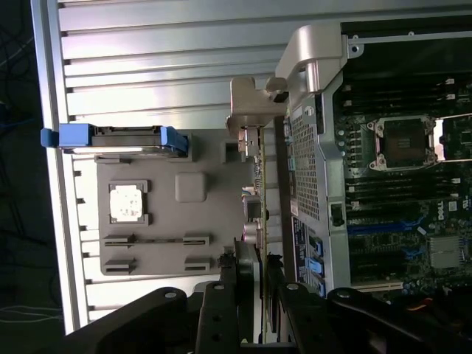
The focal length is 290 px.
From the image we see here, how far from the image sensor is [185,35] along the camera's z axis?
413 mm

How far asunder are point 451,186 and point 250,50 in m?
0.343

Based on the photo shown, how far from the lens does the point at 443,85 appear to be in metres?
0.395

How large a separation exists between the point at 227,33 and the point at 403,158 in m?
0.304

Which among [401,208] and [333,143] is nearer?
[333,143]

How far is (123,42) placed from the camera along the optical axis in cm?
41.3

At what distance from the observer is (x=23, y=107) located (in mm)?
1217

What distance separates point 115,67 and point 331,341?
0.444 metres

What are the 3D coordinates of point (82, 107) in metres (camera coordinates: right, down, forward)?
(-0.221, -0.106, 0.416)

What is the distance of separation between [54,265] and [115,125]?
111.8cm

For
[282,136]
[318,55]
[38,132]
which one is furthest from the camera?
[38,132]

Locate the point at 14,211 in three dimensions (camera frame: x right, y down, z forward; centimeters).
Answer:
(-94.1, 13.4, 122.7)

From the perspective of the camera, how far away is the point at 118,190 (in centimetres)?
39.8

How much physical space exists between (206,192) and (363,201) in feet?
0.791

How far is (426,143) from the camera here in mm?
402

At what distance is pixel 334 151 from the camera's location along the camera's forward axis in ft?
0.852

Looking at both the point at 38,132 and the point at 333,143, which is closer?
the point at 333,143

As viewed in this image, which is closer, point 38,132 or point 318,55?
point 318,55

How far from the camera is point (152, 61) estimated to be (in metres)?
0.414

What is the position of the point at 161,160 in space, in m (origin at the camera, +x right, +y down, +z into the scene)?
(-0.105, -0.029, 0.412)

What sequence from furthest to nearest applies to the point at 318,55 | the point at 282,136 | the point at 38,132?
the point at 38,132 → the point at 282,136 → the point at 318,55

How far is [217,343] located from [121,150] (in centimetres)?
22.8

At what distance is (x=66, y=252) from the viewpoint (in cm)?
42.0
